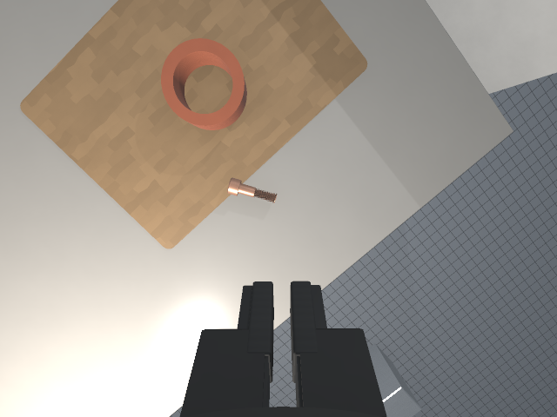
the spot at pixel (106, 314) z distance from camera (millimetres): 444
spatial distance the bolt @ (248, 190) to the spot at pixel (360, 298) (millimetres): 1159
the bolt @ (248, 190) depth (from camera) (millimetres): 398
